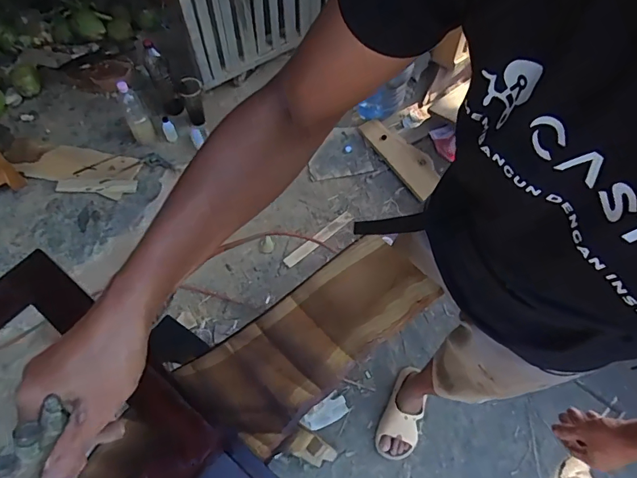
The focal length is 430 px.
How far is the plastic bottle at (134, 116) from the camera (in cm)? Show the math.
Opposite edges: (122, 80), (148, 144)
True span ≈ 25.1 cm
Apparent span = √((148 - 122)² + (144 - 80)²) = 69 px
Depth = focal length × true span / apparent span = 430 × 25.1 / 69 = 156.4 cm
